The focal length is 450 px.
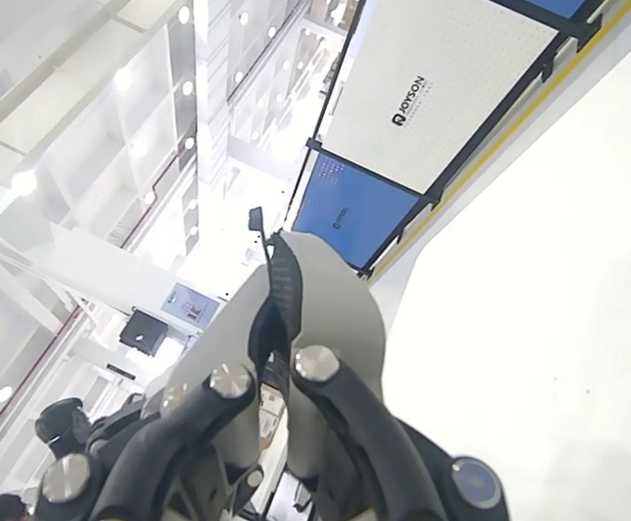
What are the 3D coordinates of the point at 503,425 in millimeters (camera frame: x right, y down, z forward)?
(128, 113, 295)

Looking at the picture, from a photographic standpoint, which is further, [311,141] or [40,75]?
[40,75]

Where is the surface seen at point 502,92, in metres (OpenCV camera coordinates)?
(1.057, -0.952, 2.531)

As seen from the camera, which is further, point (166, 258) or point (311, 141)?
point (166, 258)

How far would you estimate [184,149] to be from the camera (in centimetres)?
840.9

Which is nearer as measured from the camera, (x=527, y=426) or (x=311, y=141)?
(x=527, y=426)

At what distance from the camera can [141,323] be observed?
542.1cm

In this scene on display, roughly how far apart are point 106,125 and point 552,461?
8289 mm

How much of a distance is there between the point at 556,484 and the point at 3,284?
7.786 m

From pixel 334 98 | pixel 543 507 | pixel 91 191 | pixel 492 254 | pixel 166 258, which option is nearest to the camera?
pixel 543 507

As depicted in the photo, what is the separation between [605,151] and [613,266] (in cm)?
11.8

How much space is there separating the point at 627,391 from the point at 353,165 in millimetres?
3240

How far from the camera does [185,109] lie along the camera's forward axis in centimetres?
831.0

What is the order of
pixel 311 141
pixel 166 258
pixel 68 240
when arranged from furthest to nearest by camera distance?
pixel 166 258, pixel 68 240, pixel 311 141

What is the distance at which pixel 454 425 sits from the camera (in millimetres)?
353

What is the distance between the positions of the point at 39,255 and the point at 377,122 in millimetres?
4920

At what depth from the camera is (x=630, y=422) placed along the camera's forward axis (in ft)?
0.695

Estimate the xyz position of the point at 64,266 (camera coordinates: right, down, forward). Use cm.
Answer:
(-339.7, 8.6, 541.9)

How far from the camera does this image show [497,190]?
51.4 cm

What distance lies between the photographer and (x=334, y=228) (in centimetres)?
413.0

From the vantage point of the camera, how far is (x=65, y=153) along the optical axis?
658.3cm

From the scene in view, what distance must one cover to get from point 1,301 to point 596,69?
8.115 meters

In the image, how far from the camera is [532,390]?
28.5 centimetres
